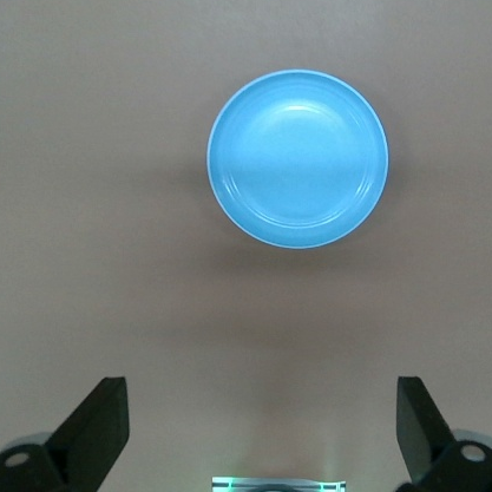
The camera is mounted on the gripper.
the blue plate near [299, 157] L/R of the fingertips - right
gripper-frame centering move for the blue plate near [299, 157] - right by 1.7 cm; up by 9.4 cm
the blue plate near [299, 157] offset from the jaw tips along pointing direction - 35.9 cm
